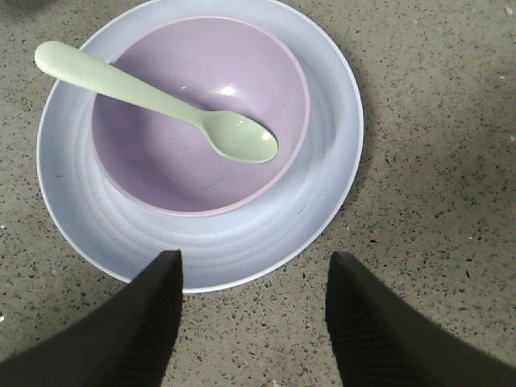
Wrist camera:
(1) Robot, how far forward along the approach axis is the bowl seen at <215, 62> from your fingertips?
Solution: 19.5 centimetres
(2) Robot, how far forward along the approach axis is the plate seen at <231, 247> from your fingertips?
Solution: 11.4 centimetres
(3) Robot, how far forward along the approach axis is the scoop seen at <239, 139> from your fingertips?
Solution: 16.2 centimetres
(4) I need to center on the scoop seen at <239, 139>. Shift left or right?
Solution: left
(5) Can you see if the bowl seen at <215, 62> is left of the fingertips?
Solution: yes
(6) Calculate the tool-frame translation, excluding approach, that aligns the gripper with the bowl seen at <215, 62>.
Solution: 2.9 centimetres left, 4.8 centimetres up
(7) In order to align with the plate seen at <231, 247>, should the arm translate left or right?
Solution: left
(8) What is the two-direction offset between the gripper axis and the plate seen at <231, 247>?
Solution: 1.6 centimetres left, 5.6 centimetres down
